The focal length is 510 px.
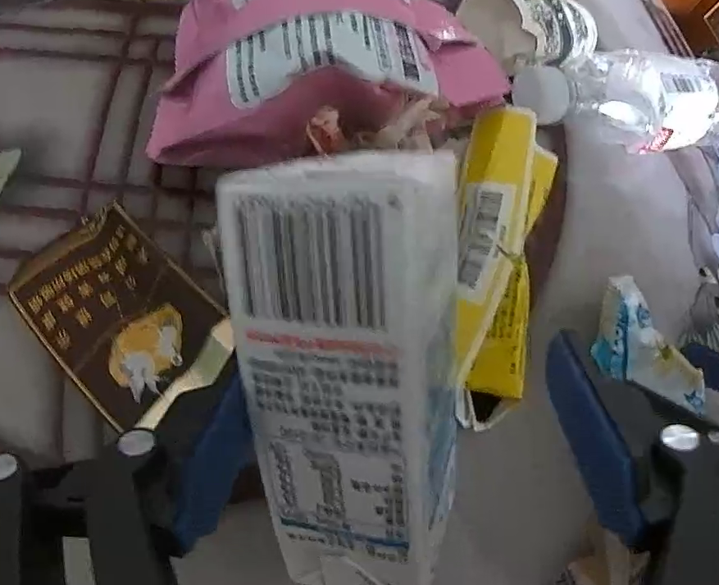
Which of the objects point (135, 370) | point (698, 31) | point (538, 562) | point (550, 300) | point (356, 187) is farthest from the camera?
point (698, 31)

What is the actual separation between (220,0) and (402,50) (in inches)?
2.89

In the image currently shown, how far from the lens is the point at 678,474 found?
6.6cm

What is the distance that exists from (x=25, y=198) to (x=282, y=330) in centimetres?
13.7

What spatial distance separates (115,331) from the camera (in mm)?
134

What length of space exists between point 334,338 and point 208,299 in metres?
0.06

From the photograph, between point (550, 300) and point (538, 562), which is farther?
point (550, 300)

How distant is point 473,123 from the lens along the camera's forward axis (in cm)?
18.3

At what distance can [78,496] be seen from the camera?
0.240 ft

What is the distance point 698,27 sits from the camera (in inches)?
73.60

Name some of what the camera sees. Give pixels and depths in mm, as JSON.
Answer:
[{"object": "upright milk carton", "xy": [345, 353], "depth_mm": 92}]

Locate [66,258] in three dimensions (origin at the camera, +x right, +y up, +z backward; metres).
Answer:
(-0.094, 0.007, -0.142)

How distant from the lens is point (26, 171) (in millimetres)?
163

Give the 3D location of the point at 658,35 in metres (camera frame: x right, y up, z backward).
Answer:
(0.275, 0.230, -0.361)

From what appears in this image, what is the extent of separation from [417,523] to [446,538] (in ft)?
0.27

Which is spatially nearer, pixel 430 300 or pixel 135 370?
pixel 430 300

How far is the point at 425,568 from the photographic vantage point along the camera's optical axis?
0.11 metres

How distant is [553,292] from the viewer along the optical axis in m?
0.22
